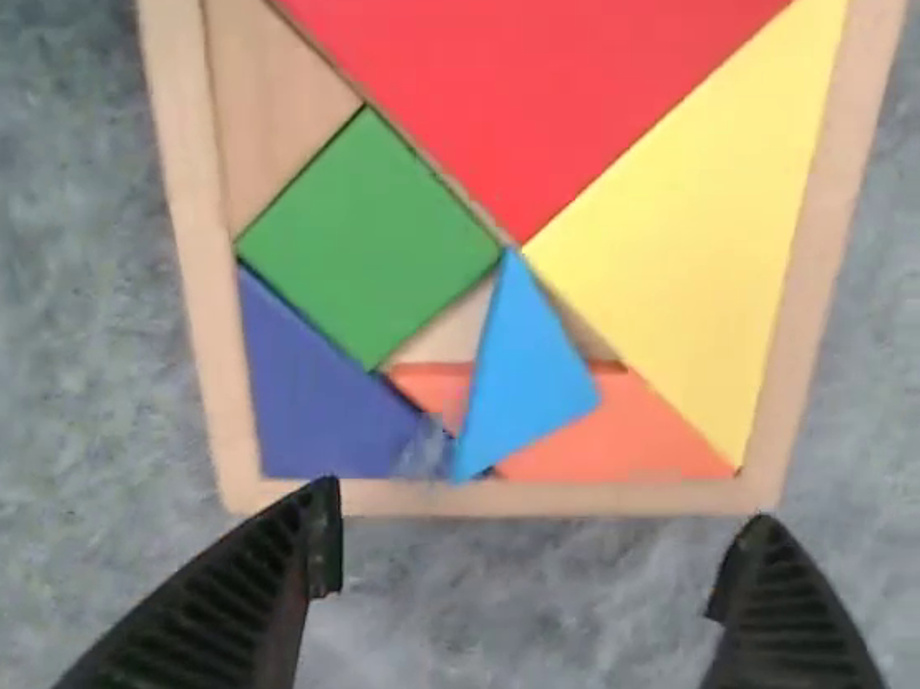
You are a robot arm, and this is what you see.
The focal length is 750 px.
Operator: Tell me the width of the green square at column 365, row 239 in the real world.
A: 0.057 metres B: 0.036 metres
Robot: B: 0.036 metres
Operator: Looking at this photo, is the dark blue triangle at column 307, row 401 or the big red triangle at column 537, row 72 farther from where the picture was taken?
A: the dark blue triangle B: the big red triangle
Robot: A: the dark blue triangle
Operator: From this vantage point, how far off is the green square at column 365, row 239?
A: 0.135 metres B: 0.065 metres
Robot: A: 0.135 metres
Operator: Compute the depth of the square wooden tray at column 208, row 320 in camera coordinates.
A: 0.082 metres B: 0.144 metres C: 0.252 metres D: 0.047 metres
Robot: B: 0.144 metres
